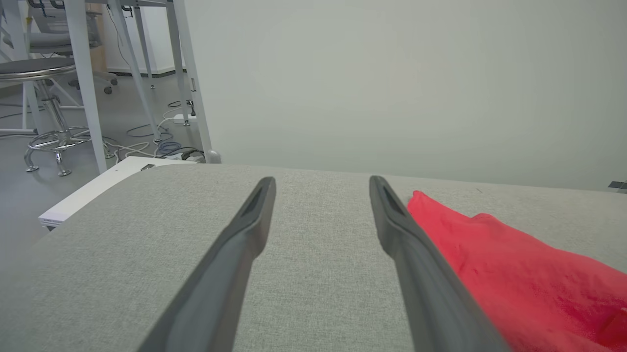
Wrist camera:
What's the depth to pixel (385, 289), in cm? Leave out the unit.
23.1

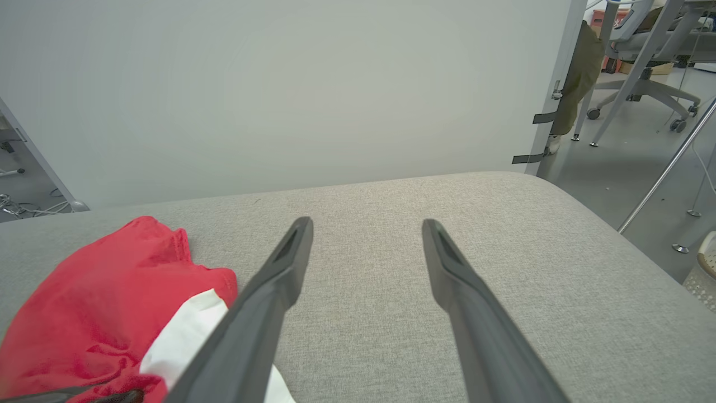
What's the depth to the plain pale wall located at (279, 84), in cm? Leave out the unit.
53.2

